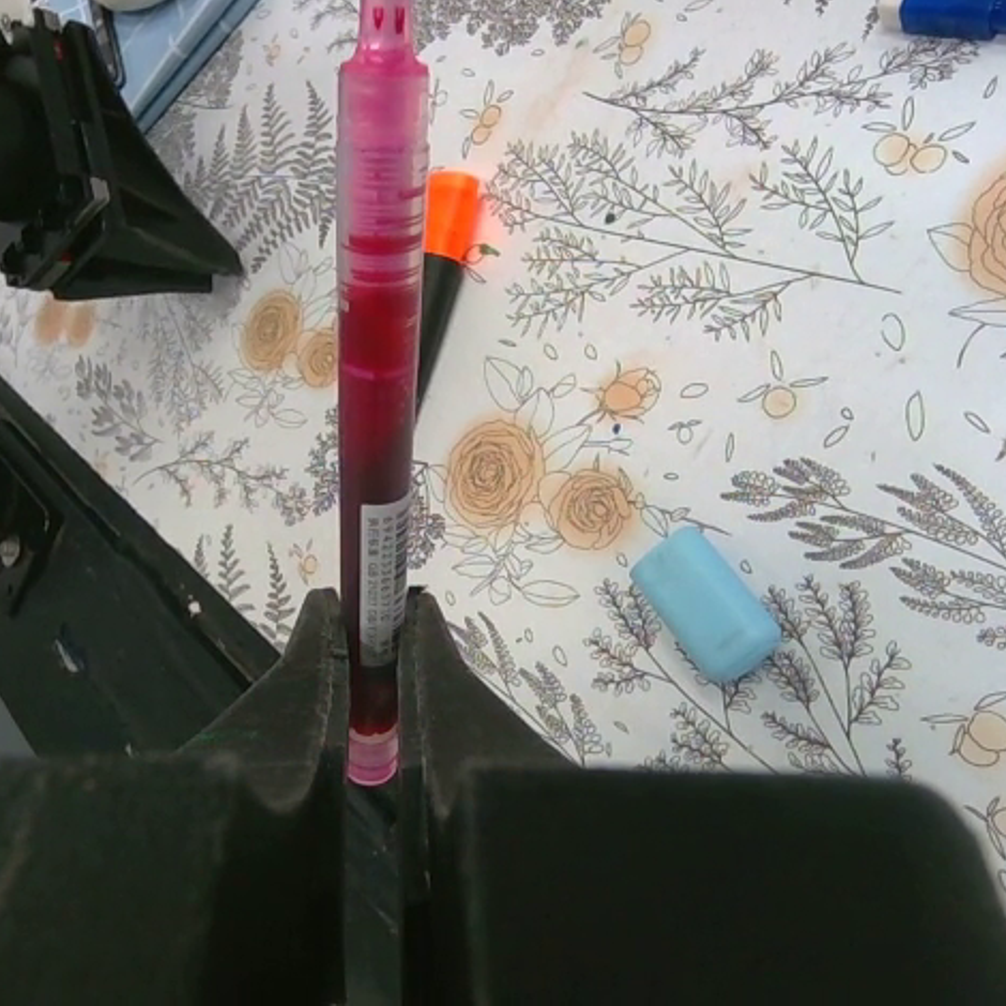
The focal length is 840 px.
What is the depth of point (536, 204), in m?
0.31
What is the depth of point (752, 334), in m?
0.25
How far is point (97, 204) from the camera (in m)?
0.33
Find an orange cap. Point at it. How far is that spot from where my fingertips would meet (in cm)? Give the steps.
Where the fingertips would meet: at (380, 610), depth ≈ 14.9 cm
Orange cap: at (452, 191), depth ≈ 31.6 cm
Forward = object depth - fingertip depth = 31.6 - 14.9 = 16.7 cm
Right of the fingertips ≈ 2.6 cm
Down from the fingertips ≈ -13.6 cm
Distance = sqrt(forward^2 + right^2 + down^2) = sqrt(16.7^2 + 2.6^2 + (-13.6)^2) = 21.7 cm
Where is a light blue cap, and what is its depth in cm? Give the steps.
Position in the image: (709, 608)
Opposite edges: (657, 546), (755, 668)
Size in the image = sqrt((755 - 657)^2 + (668 - 546)^2) = 156 px
Physical size ≈ 4.1 cm
Distance = focal length * physical size / size in the image = 840 * 4.1 / 156 = 22.1 cm
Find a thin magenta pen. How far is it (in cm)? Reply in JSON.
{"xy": [379, 148], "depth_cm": 8.5}
